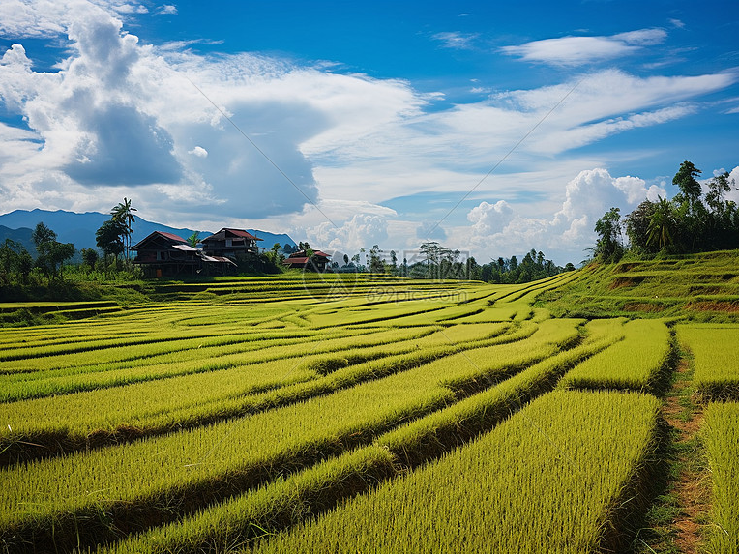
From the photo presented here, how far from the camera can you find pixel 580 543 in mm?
3483

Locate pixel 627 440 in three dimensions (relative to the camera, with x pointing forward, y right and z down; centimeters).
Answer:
(556, 349, 221)

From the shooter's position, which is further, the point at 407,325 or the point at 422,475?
the point at 407,325

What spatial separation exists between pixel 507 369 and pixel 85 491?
8149 millimetres

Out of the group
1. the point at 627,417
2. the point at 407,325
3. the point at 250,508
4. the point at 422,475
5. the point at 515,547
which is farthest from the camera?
the point at 407,325

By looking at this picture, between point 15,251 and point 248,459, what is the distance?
40649 millimetres

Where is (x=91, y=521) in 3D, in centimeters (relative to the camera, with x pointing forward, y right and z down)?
(412, -264, 233)

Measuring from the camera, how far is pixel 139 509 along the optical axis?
169 inches

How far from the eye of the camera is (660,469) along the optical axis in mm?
5324

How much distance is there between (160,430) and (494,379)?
6603mm

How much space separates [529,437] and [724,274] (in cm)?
2353

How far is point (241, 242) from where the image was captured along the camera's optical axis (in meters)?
47.8

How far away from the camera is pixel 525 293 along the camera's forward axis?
102 feet

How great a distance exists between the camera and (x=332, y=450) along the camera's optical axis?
5.66 metres

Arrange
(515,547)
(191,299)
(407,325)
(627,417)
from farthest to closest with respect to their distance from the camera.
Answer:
(191,299), (407,325), (627,417), (515,547)

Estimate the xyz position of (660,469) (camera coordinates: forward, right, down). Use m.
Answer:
(5.32, 3.78, 2.50)

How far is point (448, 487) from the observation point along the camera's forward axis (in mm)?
4484

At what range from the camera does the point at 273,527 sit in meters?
3.98

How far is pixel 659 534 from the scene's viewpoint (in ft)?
13.3

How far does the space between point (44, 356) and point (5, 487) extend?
951 cm

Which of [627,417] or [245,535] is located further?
[627,417]

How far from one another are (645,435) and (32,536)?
708 cm

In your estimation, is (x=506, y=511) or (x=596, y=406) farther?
(x=596, y=406)
